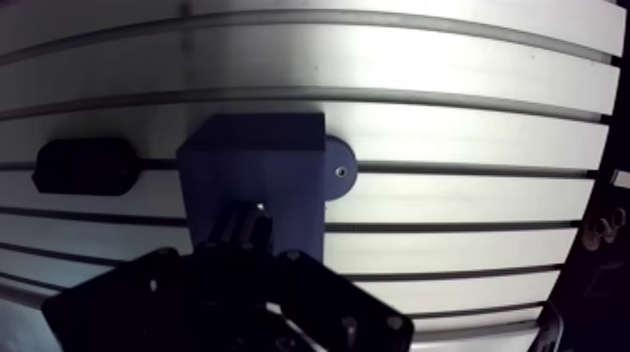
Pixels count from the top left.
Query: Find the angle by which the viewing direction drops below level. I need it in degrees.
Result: 65°
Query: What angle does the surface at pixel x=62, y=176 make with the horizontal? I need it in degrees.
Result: 8°
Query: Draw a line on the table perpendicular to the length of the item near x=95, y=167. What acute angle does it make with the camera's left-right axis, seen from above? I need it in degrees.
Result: 88°
